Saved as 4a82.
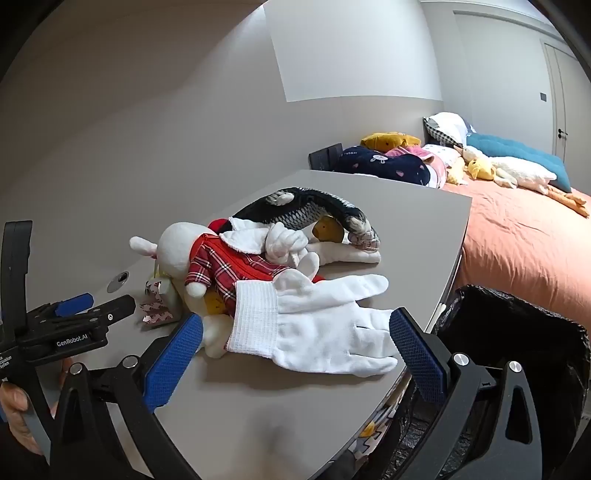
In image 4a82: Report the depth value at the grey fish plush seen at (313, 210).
Along the camera's viewing axis, the grey fish plush seen at (313, 210) is 278 mm out.
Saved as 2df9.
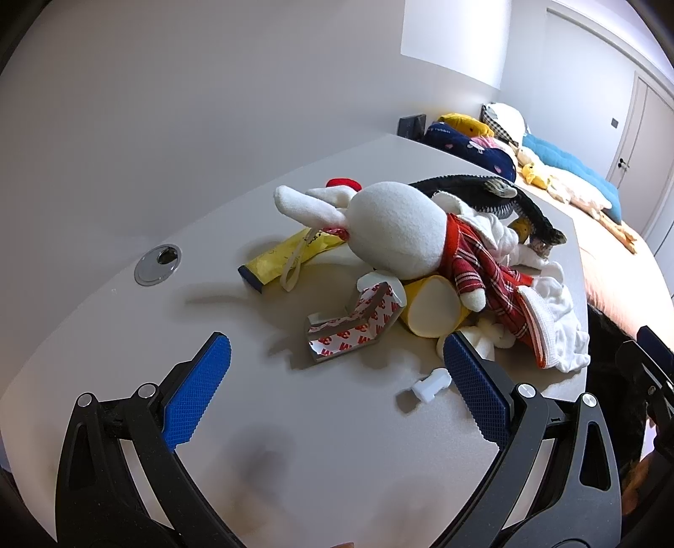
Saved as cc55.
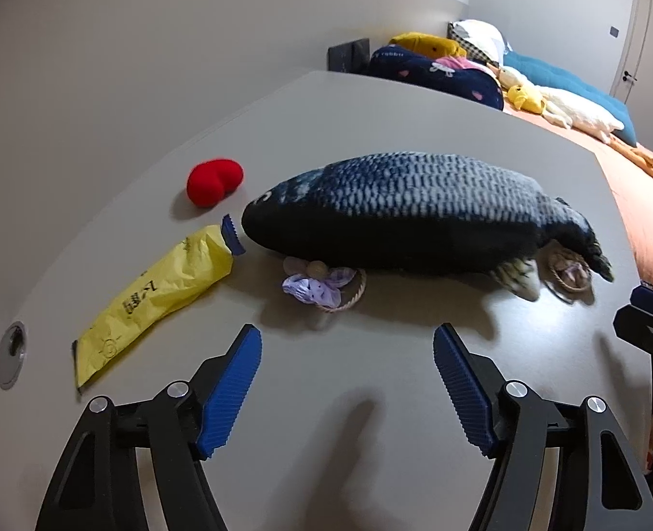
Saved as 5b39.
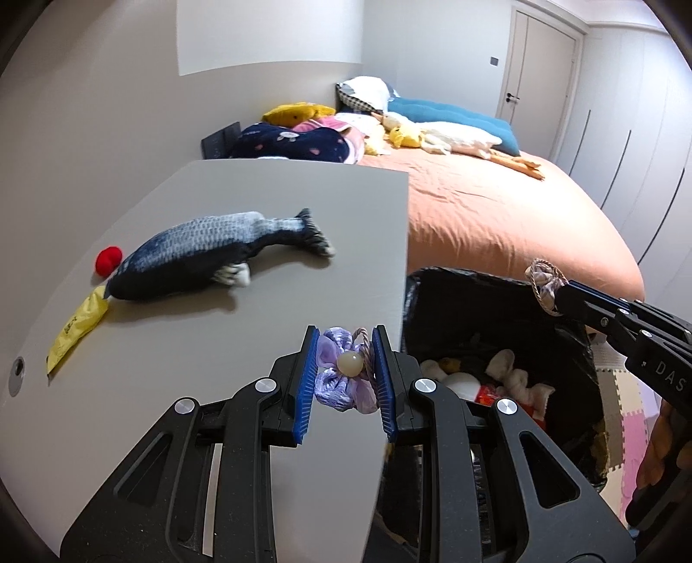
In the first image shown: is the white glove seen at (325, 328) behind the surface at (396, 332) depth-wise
yes
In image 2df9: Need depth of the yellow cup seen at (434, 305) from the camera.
The estimated depth of the yellow cup seen at (434, 305) from the camera is 187 mm.
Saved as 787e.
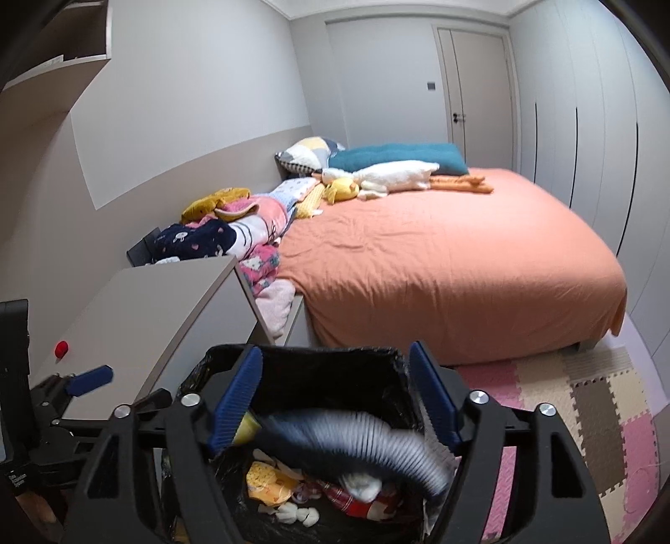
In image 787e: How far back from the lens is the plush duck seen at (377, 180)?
The z-distance from the camera to the plush duck seen at (377, 180) is 1496 mm.
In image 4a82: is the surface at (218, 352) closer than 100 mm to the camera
no
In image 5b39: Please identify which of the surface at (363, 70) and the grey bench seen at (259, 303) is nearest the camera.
In the depth comparison of the surface at (363, 70) and the grey bench seen at (259, 303), the closer one is the grey bench seen at (259, 303).
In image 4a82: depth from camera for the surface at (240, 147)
The surface at (240, 147) is at a depth of 519 mm.
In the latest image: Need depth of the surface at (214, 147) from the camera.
The surface at (214, 147) has a depth from the camera of 1061 mm.
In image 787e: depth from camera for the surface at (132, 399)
The surface at (132, 399) appears at a camera distance of 236 mm.
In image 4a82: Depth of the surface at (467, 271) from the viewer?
The range from the camera to the surface at (467, 271) is 660 mm.
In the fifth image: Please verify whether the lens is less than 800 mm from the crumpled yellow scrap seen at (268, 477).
yes
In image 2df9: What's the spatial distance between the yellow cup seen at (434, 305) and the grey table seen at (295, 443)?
The segment joining the yellow cup seen at (434, 305) and the grey table seen at (295, 443) has a length of 142 mm.
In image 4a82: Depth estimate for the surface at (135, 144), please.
The camera sees the surface at (135, 144) at a depth of 340 mm.
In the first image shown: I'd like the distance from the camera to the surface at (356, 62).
Looking through the camera, the surface at (356, 62) is about 701 mm away.
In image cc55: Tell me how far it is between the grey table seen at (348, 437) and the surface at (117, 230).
Measured in 3D, the distance from the grey table seen at (348, 437) to the surface at (117, 230) is 241 mm.
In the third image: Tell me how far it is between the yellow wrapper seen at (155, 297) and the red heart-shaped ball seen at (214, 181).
The segment joining the yellow wrapper seen at (155, 297) and the red heart-shaped ball seen at (214, 181) has a length of 104 mm.
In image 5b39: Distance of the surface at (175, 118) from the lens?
The z-distance from the camera to the surface at (175, 118) is 414 mm.
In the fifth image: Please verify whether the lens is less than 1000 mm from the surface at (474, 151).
no
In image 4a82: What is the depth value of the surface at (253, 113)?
Measured from the camera, the surface at (253, 113) is 507 mm away.
